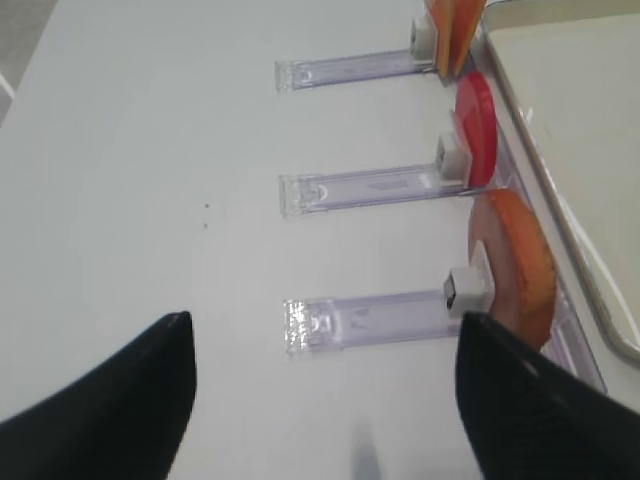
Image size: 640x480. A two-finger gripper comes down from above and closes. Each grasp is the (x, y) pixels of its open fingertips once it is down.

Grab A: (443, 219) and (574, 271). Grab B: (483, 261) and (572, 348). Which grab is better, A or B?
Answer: A

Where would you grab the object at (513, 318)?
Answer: [[446, 249], [582, 274]]

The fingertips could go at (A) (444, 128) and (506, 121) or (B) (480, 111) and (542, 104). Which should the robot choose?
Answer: A

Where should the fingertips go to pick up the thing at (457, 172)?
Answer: [[443, 122], [507, 129]]

